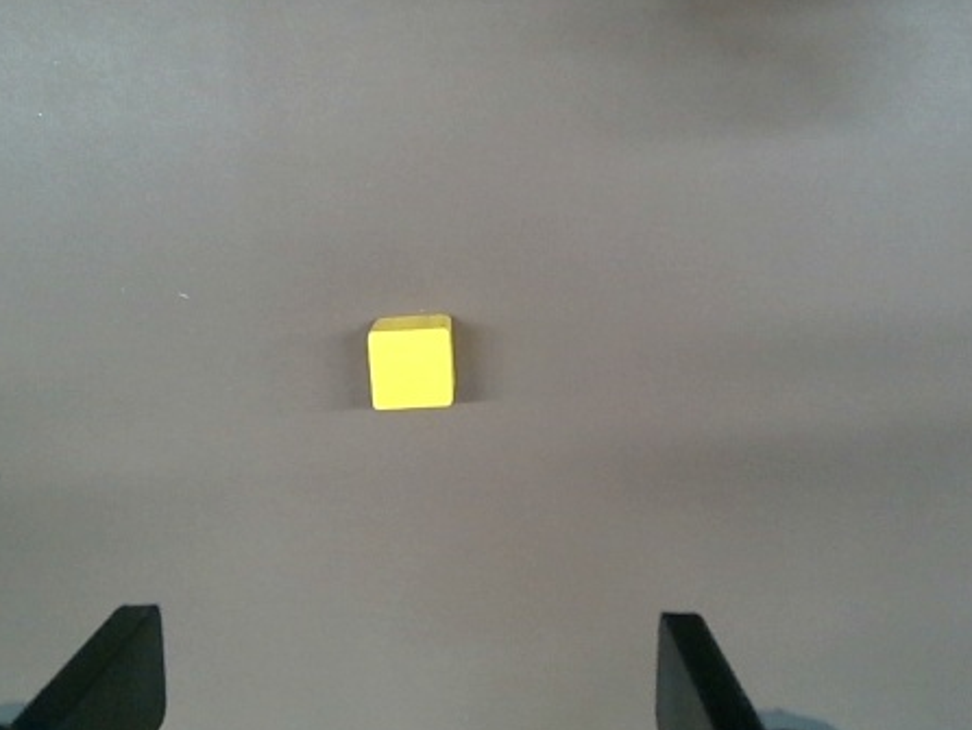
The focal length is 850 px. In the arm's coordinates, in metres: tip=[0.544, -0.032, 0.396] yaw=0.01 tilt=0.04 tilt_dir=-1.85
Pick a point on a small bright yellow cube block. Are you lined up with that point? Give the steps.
Small bright yellow cube block: pixel (408, 345)
Where the gripper would land: (459, 321)
Gap right in the picture: about -0.030 m
Gap up in the picture: about -0.007 m
Picture right, in the arm's axes = (cos(yaw), sin(yaw)) = (cos(0.01), sin(0.01)) = (1.000, 0.010)
Picture up, in the arm's axes = (-sin(yaw), cos(yaw)) = (-0.010, 1.000)
Move = gap right * picture right + gap up * picture up = -0.030 * (1.000, 0.010) + (-0.007) * (-0.010, 1.000) = (-0.030, -0.007) m
Target = tip + move = (0.544, -0.032) + (-0.030, -0.007) = (0.514, -0.039) m
Distance to move = sqrt((-0.030)^2 + (-0.007)^2) = 0.031 m
Lined up (within 0.02 m)? 0.031 >= 0.02, so no
